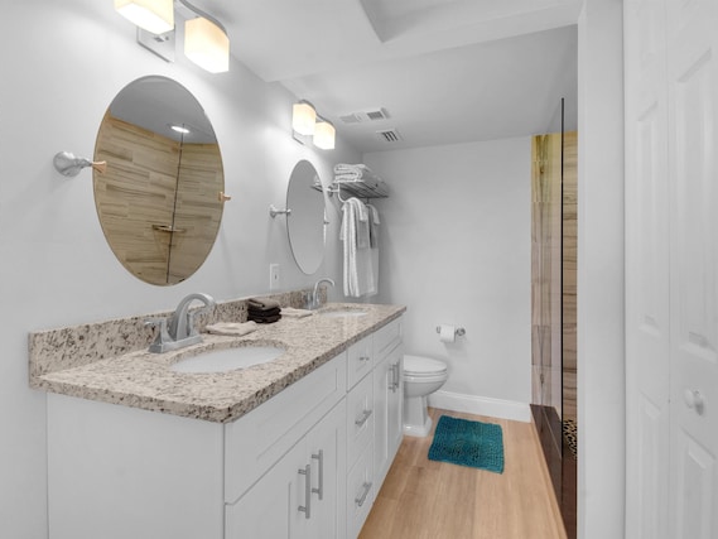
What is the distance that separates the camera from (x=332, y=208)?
8.88 ft

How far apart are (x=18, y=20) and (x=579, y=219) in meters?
1.81

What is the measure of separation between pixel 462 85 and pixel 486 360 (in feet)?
6.67

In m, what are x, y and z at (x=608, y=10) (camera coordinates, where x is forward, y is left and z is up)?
(1.33, -0.86, 0.89)

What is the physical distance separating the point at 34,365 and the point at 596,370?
170cm

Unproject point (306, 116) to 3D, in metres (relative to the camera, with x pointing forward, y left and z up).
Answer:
(2.08, 0.30, 0.85)

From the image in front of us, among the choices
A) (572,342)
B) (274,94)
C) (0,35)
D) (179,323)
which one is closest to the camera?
(0,35)

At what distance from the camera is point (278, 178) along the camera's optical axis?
81.0 inches

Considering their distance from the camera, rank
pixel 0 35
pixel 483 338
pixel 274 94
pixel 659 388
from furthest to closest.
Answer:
pixel 483 338 > pixel 274 94 > pixel 659 388 > pixel 0 35

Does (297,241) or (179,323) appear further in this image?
(297,241)

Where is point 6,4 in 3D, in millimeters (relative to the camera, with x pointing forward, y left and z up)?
(885, 857, 644)

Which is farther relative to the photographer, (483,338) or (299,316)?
(483,338)

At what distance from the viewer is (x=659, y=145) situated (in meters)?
1.04

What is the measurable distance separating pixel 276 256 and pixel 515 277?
6.27 ft

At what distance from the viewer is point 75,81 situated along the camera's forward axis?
104 centimetres

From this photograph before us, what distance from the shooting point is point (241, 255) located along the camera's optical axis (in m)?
1.76

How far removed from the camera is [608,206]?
1.33m

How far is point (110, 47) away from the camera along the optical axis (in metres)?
1.14

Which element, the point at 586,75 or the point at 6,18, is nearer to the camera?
the point at 6,18

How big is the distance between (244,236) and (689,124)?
1585 millimetres

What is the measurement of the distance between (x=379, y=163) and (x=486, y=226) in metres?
1.07

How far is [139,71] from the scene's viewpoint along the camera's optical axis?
48.6 inches

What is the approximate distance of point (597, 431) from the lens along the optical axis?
1338 millimetres
